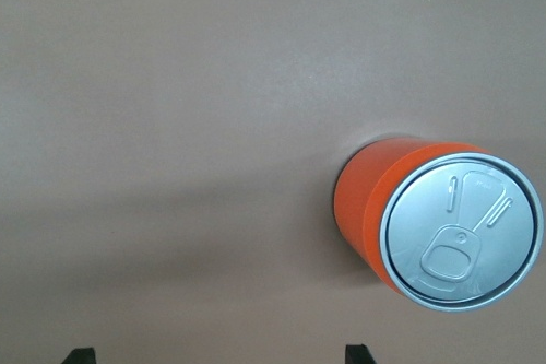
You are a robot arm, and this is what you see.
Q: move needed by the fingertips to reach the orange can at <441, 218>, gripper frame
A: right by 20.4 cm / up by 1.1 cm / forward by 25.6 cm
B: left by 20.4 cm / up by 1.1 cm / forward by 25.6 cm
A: A: right by 20.4 cm / up by 1.1 cm / forward by 25.6 cm
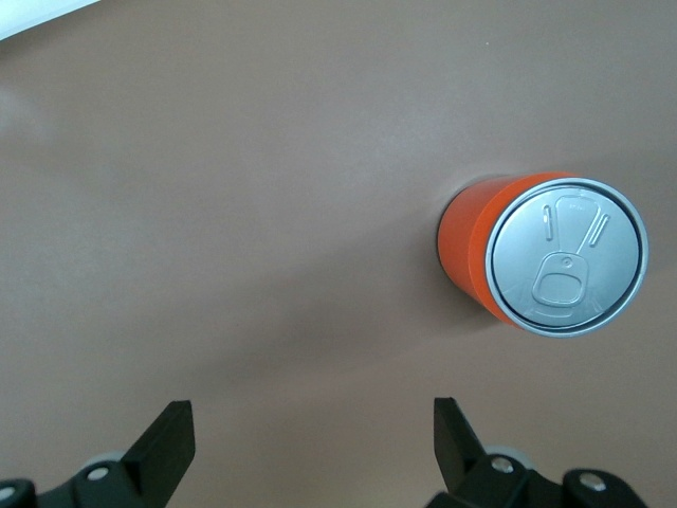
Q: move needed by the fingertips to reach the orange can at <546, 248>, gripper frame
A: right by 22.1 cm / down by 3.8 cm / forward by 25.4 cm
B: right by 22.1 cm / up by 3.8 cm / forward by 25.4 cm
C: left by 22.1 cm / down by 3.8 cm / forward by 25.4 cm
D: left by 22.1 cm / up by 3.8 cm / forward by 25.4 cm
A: B: right by 22.1 cm / up by 3.8 cm / forward by 25.4 cm
